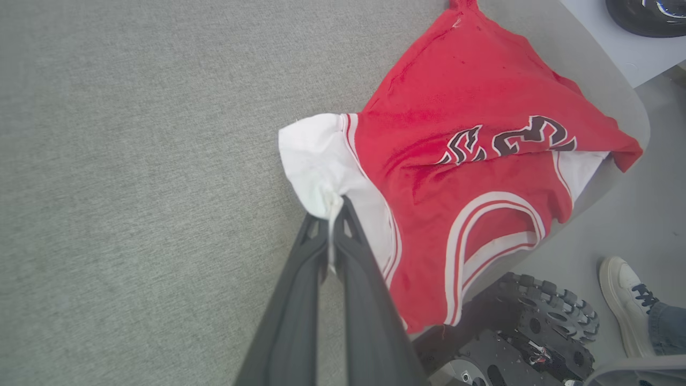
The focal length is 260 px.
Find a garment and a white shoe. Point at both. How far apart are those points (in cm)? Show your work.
Garment: pixel (471, 108), depth ≈ 25.6 cm
White shoe: pixel (616, 300), depth ≈ 67.4 cm
Gap across the image ≈ 74.3 cm
Depth gap = 67.4 - 25.6 = 41.8 cm
Distance = √(gap across the image² + depth gap²) = √(74.3² + 41.8²) = 85.3 cm
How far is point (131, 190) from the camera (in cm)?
17.3
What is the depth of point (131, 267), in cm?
16.1
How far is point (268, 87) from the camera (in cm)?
22.4
